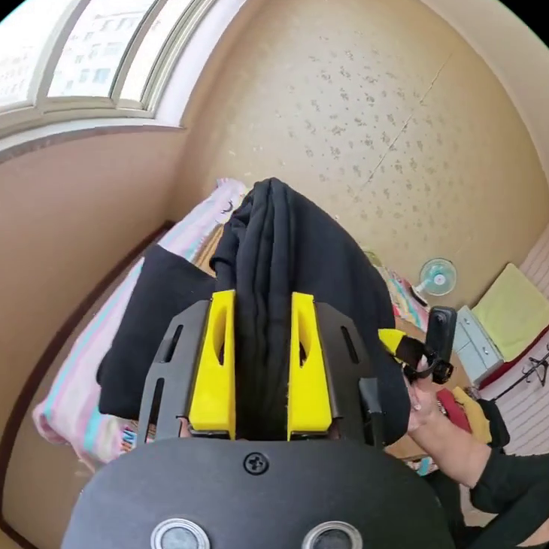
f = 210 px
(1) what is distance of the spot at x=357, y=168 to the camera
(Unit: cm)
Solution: Estimated at 159.2cm.
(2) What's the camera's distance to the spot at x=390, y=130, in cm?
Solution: Estimated at 139.1cm.
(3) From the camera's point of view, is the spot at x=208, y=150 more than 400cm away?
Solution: No
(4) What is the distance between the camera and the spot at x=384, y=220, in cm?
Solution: About 181.5cm.
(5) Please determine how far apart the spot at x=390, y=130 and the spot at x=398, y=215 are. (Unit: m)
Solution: 0.763m or so.
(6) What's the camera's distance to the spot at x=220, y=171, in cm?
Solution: I'd estimate 165.0cm.
